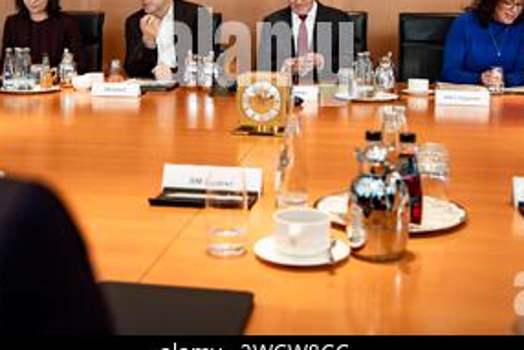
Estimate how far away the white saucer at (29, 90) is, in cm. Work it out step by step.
Edge pixels: (0, 91), (60, 89)
Actual span: about 30.3 cm
Span in the image = sqrt((60 - 0)^2 + (91 - 89)^2) = 60 px
Focal length: about 790 px
Distance from the camera = focal length * actual span / span in the image = 790 * 30.3 / 60 = 398.9 cm
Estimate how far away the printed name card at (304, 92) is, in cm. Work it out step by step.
Edge pixels: (292, 91), (319, 91)
Actual span: about 12.4 cm
Span in the image = 319 - 292 = 27 px
Distance from the camera = focal length * actual span / span in the image = 790 * 12.4 / 27 = 362.8 cm
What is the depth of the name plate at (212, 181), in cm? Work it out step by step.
Edge pixels: (161, 175), (263, 181)
Actual span: about 25.7 cm
Span in the image = sqrt((263 - 161)^2 + (181 - 175)^2) = 102 px
Distance from the camera = focal length * actual span / span in the image = 790 * 25.7 / 102 = 199.0 cm
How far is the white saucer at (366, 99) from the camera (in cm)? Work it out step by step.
Edge pixels: (333, 98), (398, 98)
Actual span: about 29.6 cm
Span in the image = 398 - 333 = 65 px
Distance from the camera = focal length * actual span / span in the image = 790 * 29.6 / 65 = 359.8 cm
